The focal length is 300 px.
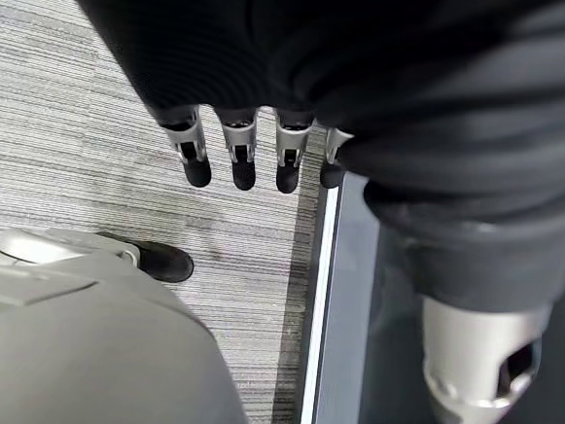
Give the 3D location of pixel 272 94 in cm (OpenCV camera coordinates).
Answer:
(-0.3, -3.4, 9.0)

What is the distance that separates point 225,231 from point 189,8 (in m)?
0.741

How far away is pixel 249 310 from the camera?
0.785 meters

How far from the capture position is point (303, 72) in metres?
0.065

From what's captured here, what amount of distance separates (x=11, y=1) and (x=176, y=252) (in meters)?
0.649

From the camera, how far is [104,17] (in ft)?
0.231

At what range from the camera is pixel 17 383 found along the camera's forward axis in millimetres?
80

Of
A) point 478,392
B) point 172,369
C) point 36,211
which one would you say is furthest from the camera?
point 36,211

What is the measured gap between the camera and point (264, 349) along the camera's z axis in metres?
0.788

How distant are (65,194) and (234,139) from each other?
66.9 centimetres

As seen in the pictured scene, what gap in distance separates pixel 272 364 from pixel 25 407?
802 mm

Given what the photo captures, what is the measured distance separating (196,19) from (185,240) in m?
0.725

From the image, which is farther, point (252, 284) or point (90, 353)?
point (252, 284)

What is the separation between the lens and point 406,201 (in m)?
0.069

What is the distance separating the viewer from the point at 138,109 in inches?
29.60

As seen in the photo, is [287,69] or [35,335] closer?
[287,69]

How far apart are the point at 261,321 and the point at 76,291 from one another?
2.313ft

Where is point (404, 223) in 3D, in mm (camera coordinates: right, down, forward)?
(28, 3, 70)

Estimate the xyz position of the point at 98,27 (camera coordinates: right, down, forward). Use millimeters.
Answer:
(-44, -44, 76)

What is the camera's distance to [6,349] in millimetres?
89

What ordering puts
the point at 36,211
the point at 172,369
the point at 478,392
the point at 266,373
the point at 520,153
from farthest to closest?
the point at 266,373 > the point at 36,211 > the point at 172,369 > the point at 478,392 > the point at 520,153

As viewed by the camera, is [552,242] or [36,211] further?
[36,211]

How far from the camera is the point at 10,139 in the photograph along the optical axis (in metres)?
0.650
